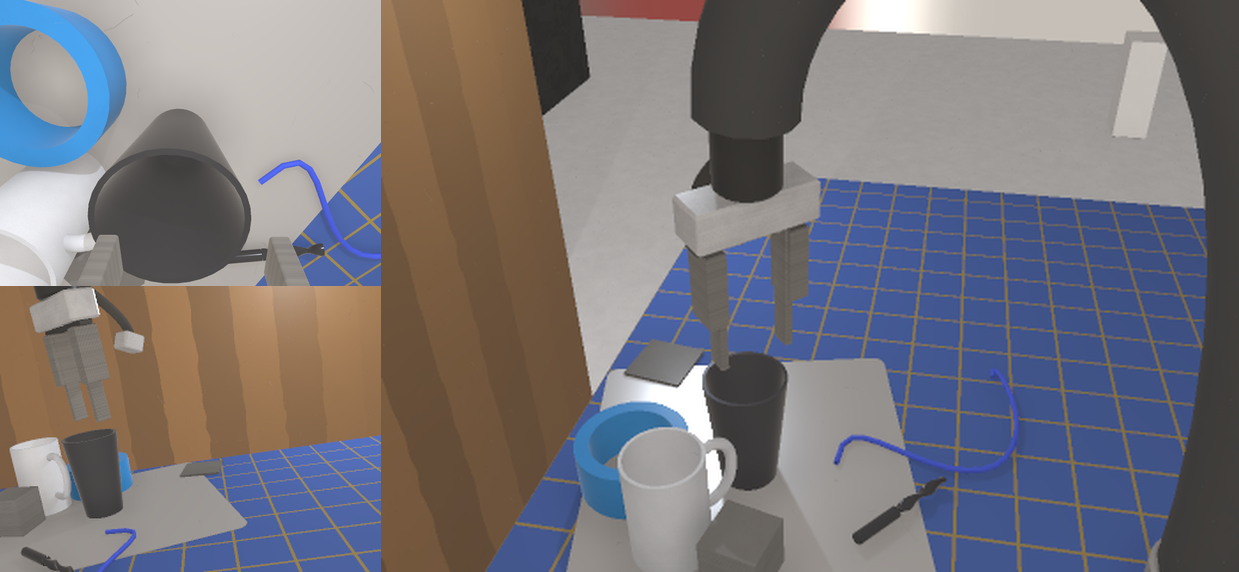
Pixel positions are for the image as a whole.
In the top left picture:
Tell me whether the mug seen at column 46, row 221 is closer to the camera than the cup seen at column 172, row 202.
yes
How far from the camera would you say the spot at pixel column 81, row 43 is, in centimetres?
Looks like 15.5 centimetres.
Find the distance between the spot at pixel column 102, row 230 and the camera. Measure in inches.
Depth: 5.2 inches.
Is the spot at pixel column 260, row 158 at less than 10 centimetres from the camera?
no
